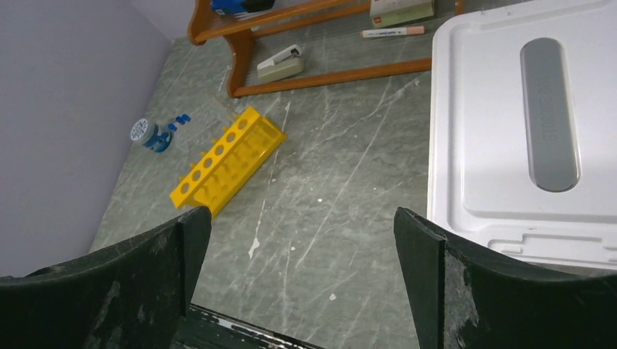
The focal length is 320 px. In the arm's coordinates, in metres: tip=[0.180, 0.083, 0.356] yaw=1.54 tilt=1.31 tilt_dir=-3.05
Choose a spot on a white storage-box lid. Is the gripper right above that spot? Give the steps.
White storage-box lid: at (523, 166)
Going straight down, the gripper lands at: (417, 277)
Gap right in the picture: about 0.130 m
Gap up in the picture: about 0.081 m
Picture right, in the arm's axes = (cos(yaw), sin(yaw)) = (cos(1.54), sin(1.54)) = (0.031, 1.000)
Picture up, in the arm's axes = (-sin(yaw), cos(yaw)) = (-1.000, 0.031)
Move = gap right * picture right + gap up * picture up = 0.130 * (0.031, 1.000) + 0.081 * (-1.000, 0.031) = (-0.077, 0.133) m
Goal = tip + move = (0.180, 0.083) + (-0.077, 0.133) = (0.103, 0.216) m
Length of the move = sqrt((-0.077)^2 + 0.133^2) = 0.154 m
Lined up (within 0.02 m)? 0.154 >= 0.02, so no
